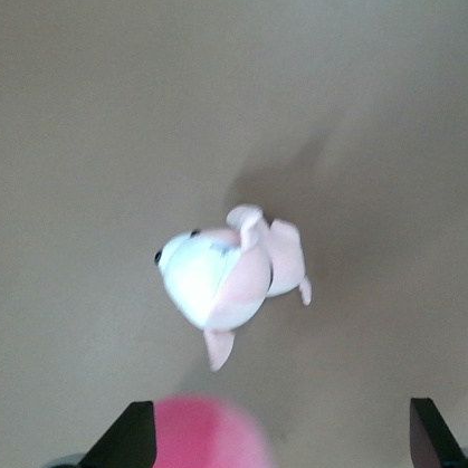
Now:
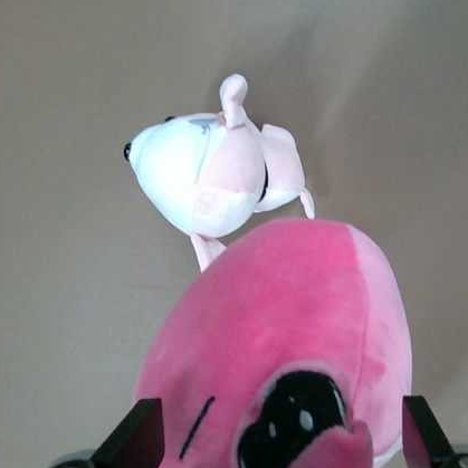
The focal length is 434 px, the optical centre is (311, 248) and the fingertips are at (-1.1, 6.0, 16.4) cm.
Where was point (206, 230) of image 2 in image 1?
[217, 328]
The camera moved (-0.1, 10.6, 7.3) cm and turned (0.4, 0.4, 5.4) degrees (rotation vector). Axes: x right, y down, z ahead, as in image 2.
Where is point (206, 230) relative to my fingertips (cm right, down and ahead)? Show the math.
Same point in image 1: (217, 328)
Lens distortion: small
With the camera's turn undone = (217, 328) rotated by (-0.4, -0.4, -5.4) degrees = (222, 340)
Shift in y = 340 - 230 = 110 px
Pixels from centre = 340 - 248 = 92 px
Depth = (focal length * move down - pixels from centre * move ahead) / shift = (434 * 10.6 - 92 * 7.3) / 110 = (4600.4 - 671.6) / 110 = 3928.8 / 110 = 35.7 cm
Right of the camera = (x - centre x) * depth / focal length = (206 - 311) * 35.7 / 434 = -8.6 cm
Down from the camera = (y - centre y) * depth / focal length = (230 - 248) * 35.7 / 434 = -1.5 cm
From the fingertips = (right, down, depth) - fingertips = (-8.6, -1.5, 35.7) - (-1.1, 6.0, 16.4) = (-7.5, -7.5, 19.3) cm
Between the fingers? no
